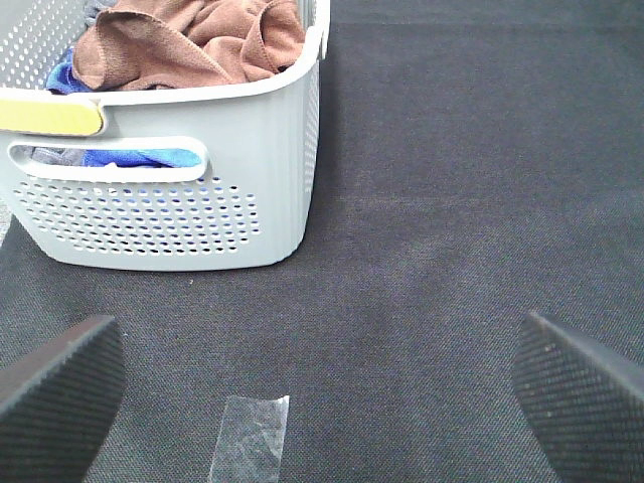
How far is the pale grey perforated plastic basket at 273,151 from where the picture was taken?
32.1 centimeters
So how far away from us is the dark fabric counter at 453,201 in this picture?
47.6 centimeters
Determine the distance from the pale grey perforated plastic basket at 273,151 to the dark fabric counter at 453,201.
22.3 centimeters
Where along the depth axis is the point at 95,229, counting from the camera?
37.2 centimeters
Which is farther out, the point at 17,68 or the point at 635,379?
the point at 17,68
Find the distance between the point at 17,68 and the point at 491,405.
46.0 centimeters
